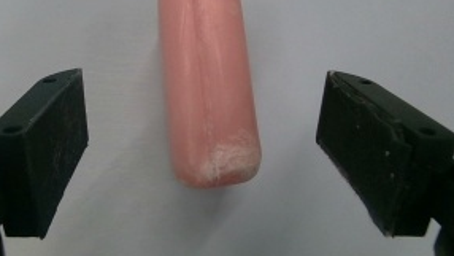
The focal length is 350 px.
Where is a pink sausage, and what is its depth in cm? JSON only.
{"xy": [208, 72], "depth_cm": 11.2}
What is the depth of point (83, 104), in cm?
10.7
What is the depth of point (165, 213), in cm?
15.4
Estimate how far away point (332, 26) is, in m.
0.173
